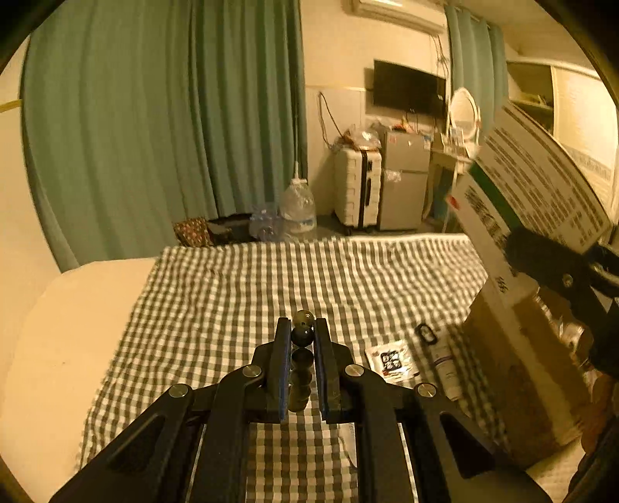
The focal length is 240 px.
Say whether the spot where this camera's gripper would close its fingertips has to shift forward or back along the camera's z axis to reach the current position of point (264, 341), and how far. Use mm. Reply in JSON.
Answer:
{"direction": "forward", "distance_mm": 188}

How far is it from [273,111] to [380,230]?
1274 millimetres

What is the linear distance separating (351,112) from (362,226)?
3.090 feet

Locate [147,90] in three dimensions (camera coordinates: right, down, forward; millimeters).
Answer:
(-824, -950, 834)

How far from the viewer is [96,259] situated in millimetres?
642

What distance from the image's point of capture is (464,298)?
1.144ft

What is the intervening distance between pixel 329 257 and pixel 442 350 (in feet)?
0.838

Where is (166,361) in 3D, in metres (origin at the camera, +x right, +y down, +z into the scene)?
(-0.189, 0.138, 0.282)

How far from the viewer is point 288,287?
39.0cm

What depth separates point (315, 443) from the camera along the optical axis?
20.6cm

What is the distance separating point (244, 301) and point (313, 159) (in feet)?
5.639

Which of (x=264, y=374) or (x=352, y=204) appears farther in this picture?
(x=352, y=204)

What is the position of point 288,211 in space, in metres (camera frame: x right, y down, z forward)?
(-0.070, -0.340, 1.510)

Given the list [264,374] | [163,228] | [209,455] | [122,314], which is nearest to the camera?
[209,455]

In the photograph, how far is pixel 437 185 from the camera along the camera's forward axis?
1771 millimetres

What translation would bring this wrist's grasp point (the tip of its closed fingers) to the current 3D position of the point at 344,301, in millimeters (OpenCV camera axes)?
(71, 24, 237)

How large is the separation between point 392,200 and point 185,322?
165.8cm

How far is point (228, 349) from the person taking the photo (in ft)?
0.996

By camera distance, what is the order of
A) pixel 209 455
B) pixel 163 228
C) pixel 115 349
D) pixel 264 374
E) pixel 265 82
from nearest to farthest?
1. pixel 209 455
2. pixel 264 374
3. pixel 115 349
4. pixel 163 228
5. pixel 265 82

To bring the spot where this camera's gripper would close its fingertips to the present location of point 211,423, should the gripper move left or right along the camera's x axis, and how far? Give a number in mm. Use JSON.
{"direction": "left", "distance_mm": 23}

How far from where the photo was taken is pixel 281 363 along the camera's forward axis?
78mm

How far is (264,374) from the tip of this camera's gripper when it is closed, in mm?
57

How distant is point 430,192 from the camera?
1.863 metres

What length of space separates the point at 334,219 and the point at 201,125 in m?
1.362

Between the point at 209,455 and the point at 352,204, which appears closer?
the point at 209,455

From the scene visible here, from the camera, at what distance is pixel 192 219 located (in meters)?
1.539
